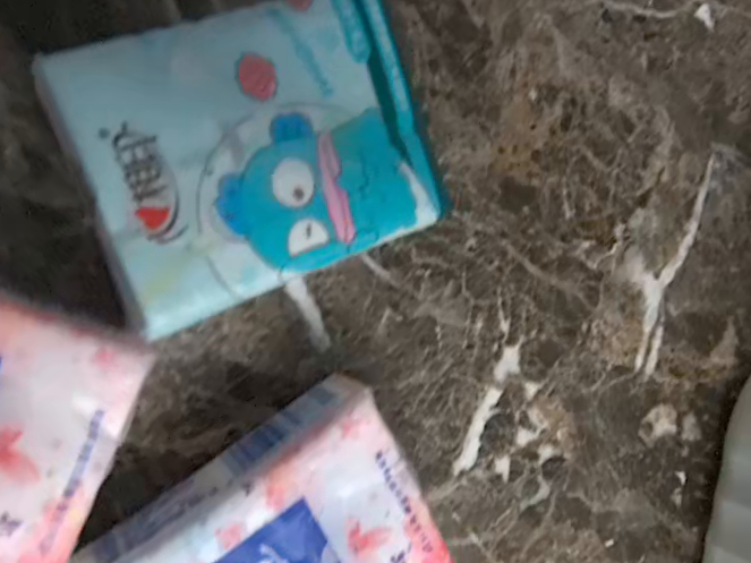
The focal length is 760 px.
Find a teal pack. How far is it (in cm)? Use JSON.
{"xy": [246, 152], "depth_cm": 15.1}
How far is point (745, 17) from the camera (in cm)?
24.8
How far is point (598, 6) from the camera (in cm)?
22.0
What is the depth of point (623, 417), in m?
0.248
